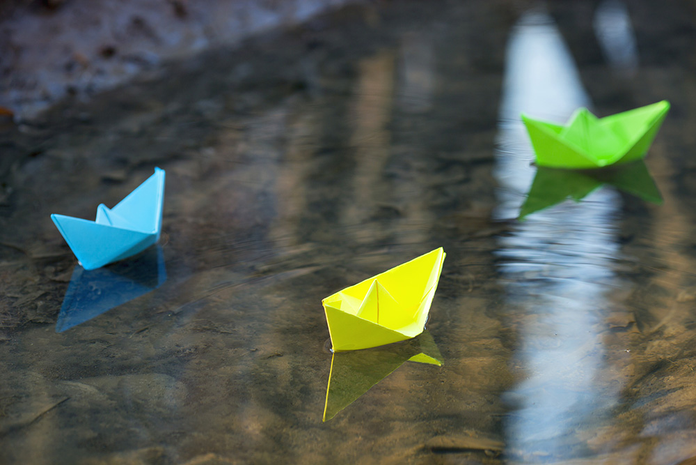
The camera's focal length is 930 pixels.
- Compared to 12cm, is the yellow paper boat at 384,305 wider? Reply YES or NO.
- NO
- How much jaw opening does the blue paper boat at 117,226 require in centimeters? A rough figure will do.
- 6cm
- Tell me how far into the scene the blue paper boat at 117,226 sits, measured from the camera. In centimeters, please. A rough figure will do.
- 93cm
- Measure longest side of the yellow paper boat at 384,305. In centimeters, please. A rough figure will do.
- 12cm
